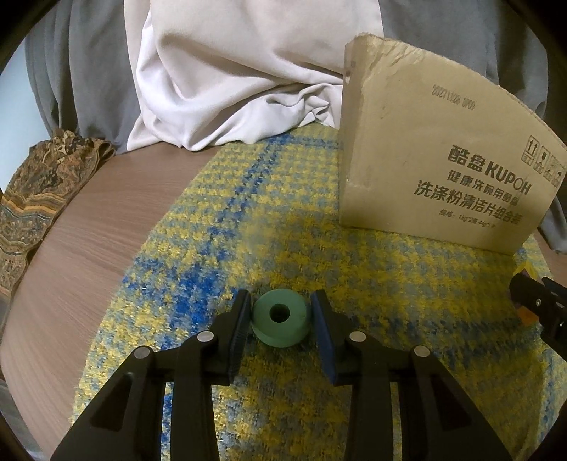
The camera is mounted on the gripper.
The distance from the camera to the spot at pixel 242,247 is 0.173 m.
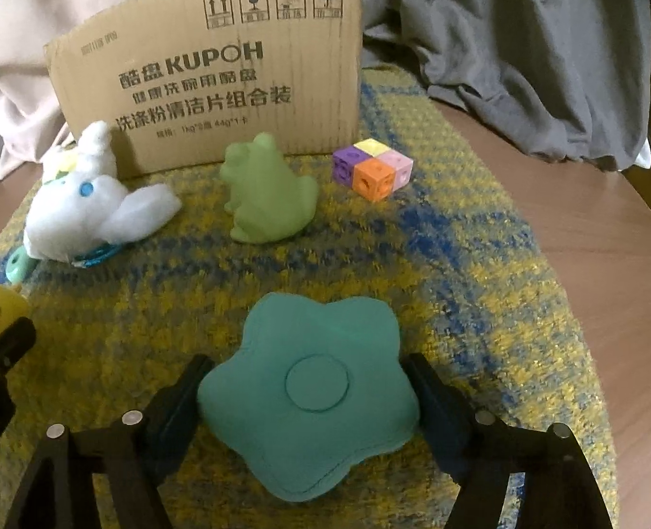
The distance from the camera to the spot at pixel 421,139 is 0.245 m.
